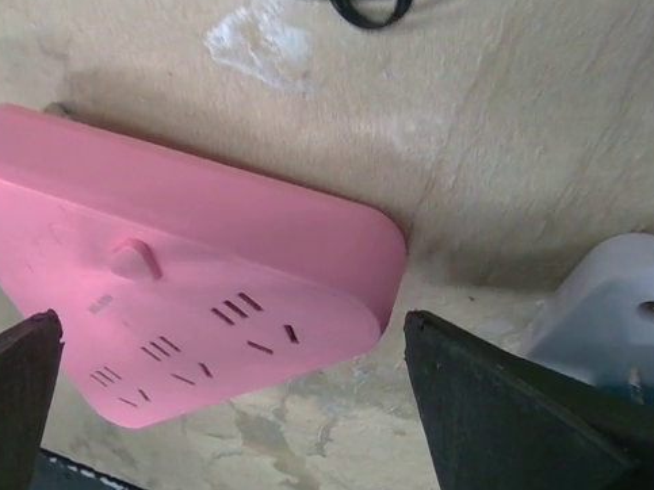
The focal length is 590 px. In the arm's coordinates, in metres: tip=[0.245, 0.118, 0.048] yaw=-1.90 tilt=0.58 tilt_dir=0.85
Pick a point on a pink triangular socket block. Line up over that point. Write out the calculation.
Pink triangular socket block: at (215, 276)
Where the gripper would land: (241, 312)
Offset right in the picture: about -0.005 m
Offset up in the picture: about 0.012 m
Picture right, in the arm's axes = (cos(yaw), sin(yaw)) = (cos(-1.90), sin(-1.90)) = (-0.323, -0.946)
Picture up, in the arm's axes = (-sin(yaw), cos(yaw)) = (0.946, -0.323)
Move = offset right * picture right + offset up * picture up = -0.005 * (-0.323, -0.946) + 0.012 * (0.946, -0.323) = (0.013, 0.001) m
Goal = tip + move = (0.245, 0.118) + (0.013, 0.001) = (0.258, 0.119) m
Distance to move = sqrt(0.013^2 + 0.001^2) = 0.013 m
Lined up before moving (within 0.02 m)? 0.013 < 0.02, so yes
